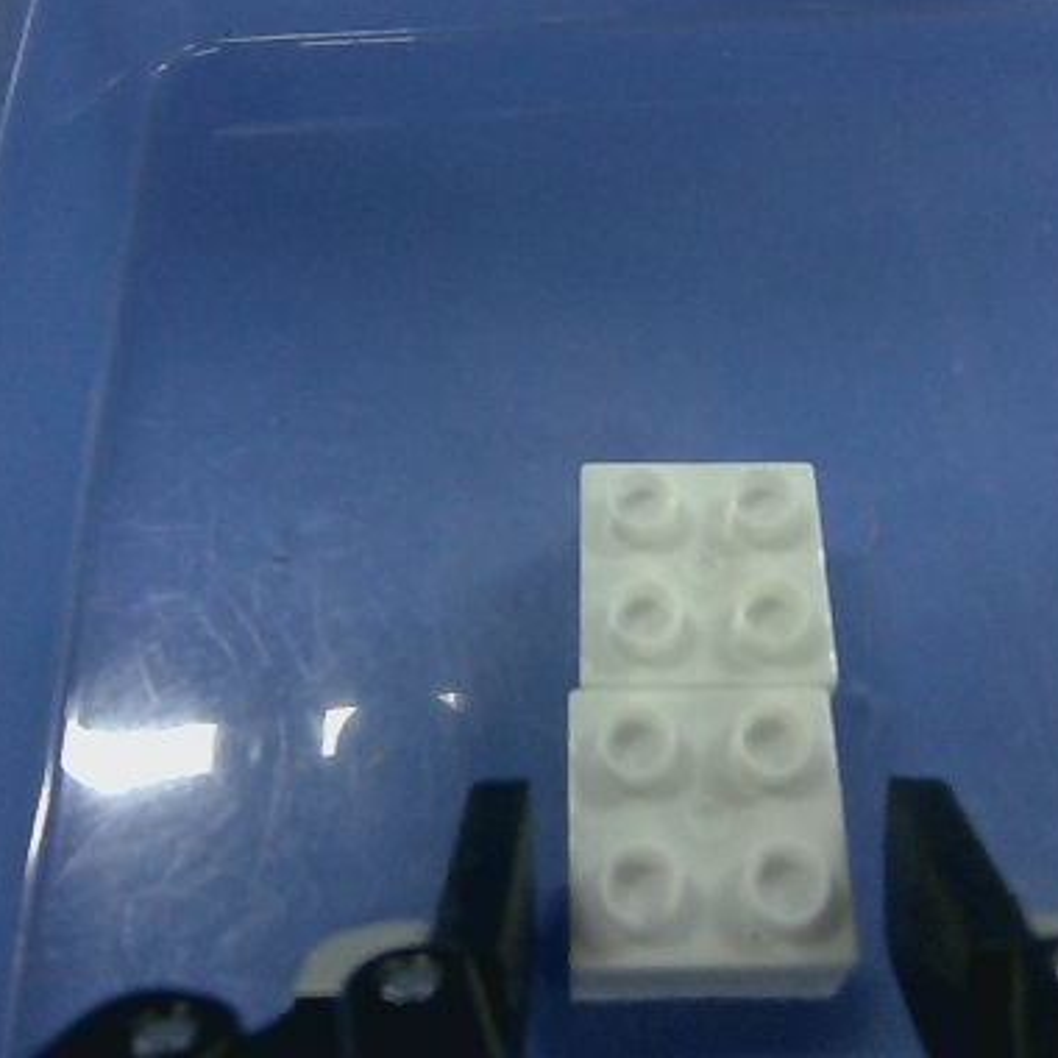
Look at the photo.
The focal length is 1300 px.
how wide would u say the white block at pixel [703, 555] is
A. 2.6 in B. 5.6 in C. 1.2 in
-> C
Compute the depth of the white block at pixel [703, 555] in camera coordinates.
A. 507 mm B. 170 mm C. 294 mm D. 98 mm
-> B
